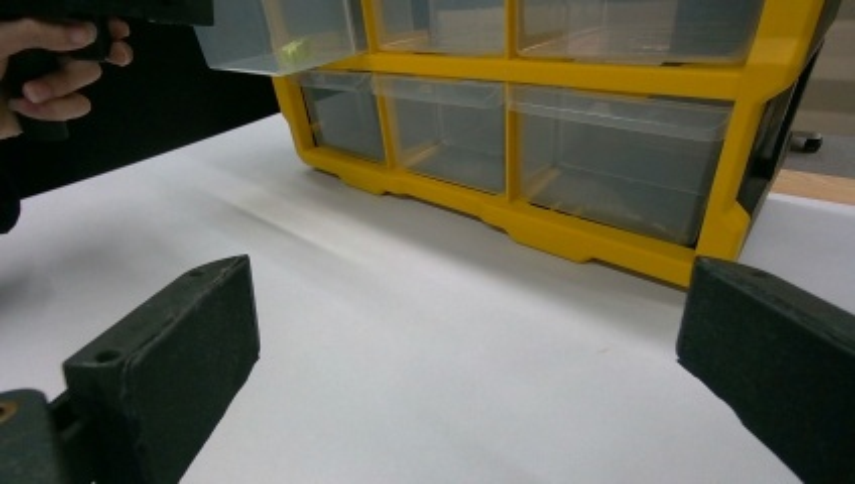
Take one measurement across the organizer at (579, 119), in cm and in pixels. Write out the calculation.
Real span ≈ 39.6 cm
Opposite edges: (295, 143), (787, 143)
Span in pixels = 787 − 295 = 492 px
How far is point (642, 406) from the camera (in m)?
0.189
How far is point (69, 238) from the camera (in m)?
0.401
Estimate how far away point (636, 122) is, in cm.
21.6
